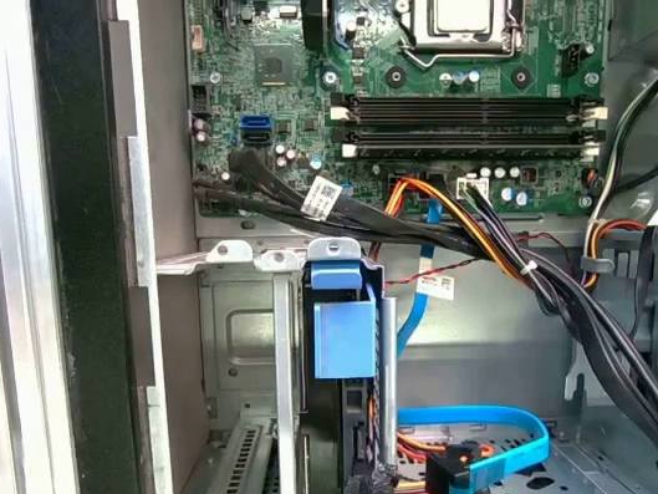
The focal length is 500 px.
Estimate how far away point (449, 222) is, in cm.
26.7
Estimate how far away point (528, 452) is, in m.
0.16
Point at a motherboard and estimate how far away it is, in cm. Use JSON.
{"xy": [362, 93], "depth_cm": 28.7}
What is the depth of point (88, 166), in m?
0.14
